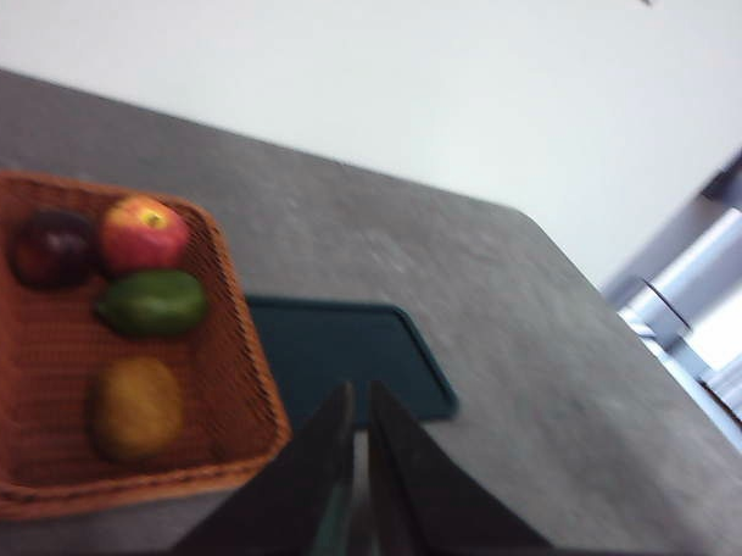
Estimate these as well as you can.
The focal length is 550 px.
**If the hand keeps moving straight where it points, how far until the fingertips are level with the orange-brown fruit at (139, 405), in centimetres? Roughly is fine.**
20

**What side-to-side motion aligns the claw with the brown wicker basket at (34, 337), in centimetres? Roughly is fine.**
left: 24

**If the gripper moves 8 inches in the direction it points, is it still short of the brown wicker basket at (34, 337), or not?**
Yes.

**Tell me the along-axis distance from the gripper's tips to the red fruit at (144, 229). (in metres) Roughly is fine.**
0.33

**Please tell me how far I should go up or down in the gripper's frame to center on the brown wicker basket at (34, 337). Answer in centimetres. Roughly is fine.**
down: 12

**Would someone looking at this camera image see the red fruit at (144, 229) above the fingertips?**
Yes.

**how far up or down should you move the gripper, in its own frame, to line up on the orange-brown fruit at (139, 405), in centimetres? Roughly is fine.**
down: 14

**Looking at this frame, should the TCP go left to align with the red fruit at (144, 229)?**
Yes.

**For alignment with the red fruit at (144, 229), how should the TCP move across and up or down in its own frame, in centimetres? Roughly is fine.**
left: 18, down: 6

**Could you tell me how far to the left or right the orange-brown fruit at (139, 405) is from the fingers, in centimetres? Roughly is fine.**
left: 14

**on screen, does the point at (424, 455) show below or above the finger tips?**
Below.

